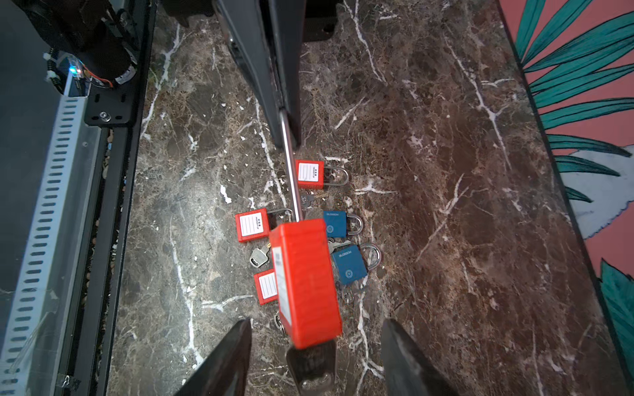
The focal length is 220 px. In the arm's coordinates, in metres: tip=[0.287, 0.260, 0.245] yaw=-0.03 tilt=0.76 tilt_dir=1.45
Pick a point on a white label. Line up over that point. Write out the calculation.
White label: pixel (278, 261)
Where the gripper would land: (311, 331)
Error right in the image ~ -0.014 m
Error up in the image ~ 0.026 m
Image right, in the arm's axes = (cos(yaw), sin(yaw)) = (cos(-0.03), sin(-0.03)) = (1.000, -0.030)
Image up, in the arm's axes = (-sin(yaw), cos(yaw)) = (0.030, 1.000)
Move = error right * image right + error up * image up = -0.014 * (1.000, -0.030) + 0.026 * (0.030, 1.000) = (-0.013, 0.026) m
Target = tip + move = (0.287, 0.260) + (-0.013, 0.026) = (0.274, 0.286) m
Length of the move = sqrt((-0.013)**2 + 0.026**2) = 0.029 m
Lined up before moving (within 0.02 m)? 0.029 >= 0.02, so no
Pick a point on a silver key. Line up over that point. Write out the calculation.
Silver key: pixel (258, 259)
Where the gripper would land: (311, 331)
Error right in the image ~ -0.057 m
Error up in the image ~ 0.042 m
Image right, in the arm's axes = (cos(yaw), sin(yaw)) = (cos(-0.03), sin(-0.03)) = (1.000, -0.030)
Image up, in the arm's axes = (-sin(yaw), cos(yaw)) = (0.030, 1.000)
Move = error right * image right + error up * image up = -0.057 * (1.000, -0.030) + 0.042 * (0.030, 1.000) = (-0.056, 0.044) m
Target = tip + move = (0.287, 0.260) + (-0.056, 0.044) = (0.231, 0.304) m
Length of the move = sqrt((-0.056)**2 + 0.044**2) = 0.071 m
Lined up before moving (within 0.02 m)? 0.071 >= 0.02, so no
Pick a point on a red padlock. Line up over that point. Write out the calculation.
Red padlock: pixel (309, 169)
Where the gripper would land: (311, 331)
Error right in the image ~ 0.015 m
Error up in the image ~ 0.167 m
Image right, in the arm's axes = (cos(yaw), sin(yaw)) = (cos(-0.03), sin(-0.03)) = (1.000, -0.030)
Image up, in the arm's axes = (-sin(yaw), cos(yaw)) = (0.030, 1.000)
Move = error right * image right + error up * image up = 0.015 * (1.000, -0.030) + 0.167 * (0.030, 1.000) = (0.020, 0.167) m
Target = tip + move = (0.287, 0.260) + (0.020, 0.167) = (0.307, 0.427) m
Length of the move = sqrt(0.020**2 + 0.167**2) = 0.168 m
Lined up before moving (within 0.02 m)? 0.168 >= 0.02, so no
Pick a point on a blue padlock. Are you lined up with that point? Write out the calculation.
Blue padlock: pixel (335, 217)
Where the gripper would land: (311, 331)
Error right in the image ~ 0.055 m
Error up in the image ~ 0.098 m
Image right, in the arm's axes = (cos(yaw), sin(yaw)) = (cos(-0.03), sin(-0.03)) = (1.000, -0.030)
Image up, in the arm's axes = (-sin(yaw), cos(yaw)) = (0.030, 1.000)
Move = error right * image right + error up * image up = 0.055 * (1.000, -0.030) + 0.098 * (0.030, 1.000) = (0.058, 0.096) m
Target = tip + move = (0.287, 0.260) + (0.058, 0.096) = (0.345, 0.356) m
Length of the move = sqrt(0.058**2 + 0.096**2) = 0.112 m
Lined up (within 0.02 m)? 0.112 >= 0.02, so no
